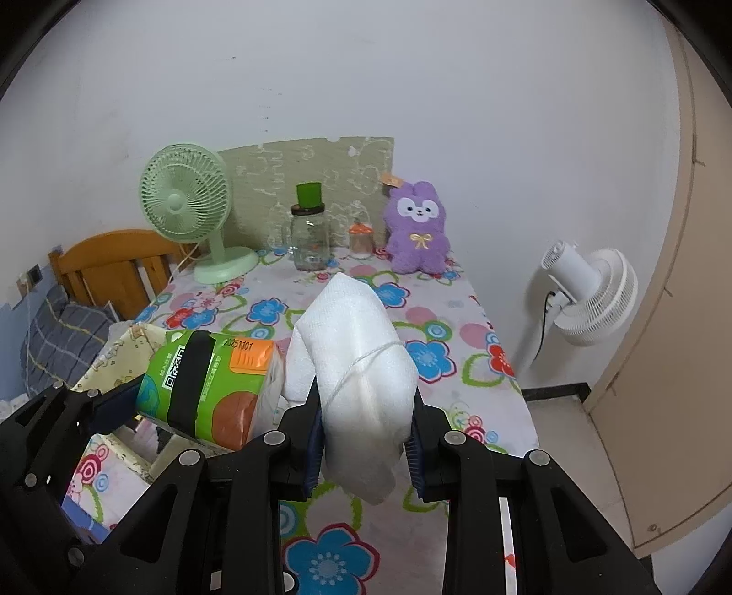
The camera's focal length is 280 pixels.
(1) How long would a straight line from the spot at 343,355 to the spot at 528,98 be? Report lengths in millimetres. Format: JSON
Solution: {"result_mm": 772}
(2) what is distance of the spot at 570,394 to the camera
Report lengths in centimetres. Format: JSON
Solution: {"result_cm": 110.8}
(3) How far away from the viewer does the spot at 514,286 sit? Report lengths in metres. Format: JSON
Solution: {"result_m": 0.771}
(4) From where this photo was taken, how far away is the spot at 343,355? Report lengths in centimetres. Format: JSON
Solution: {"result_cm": 10.5}
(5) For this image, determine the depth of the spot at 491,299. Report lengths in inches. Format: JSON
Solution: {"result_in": 31.6}
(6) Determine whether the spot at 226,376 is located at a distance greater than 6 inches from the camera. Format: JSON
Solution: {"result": false}
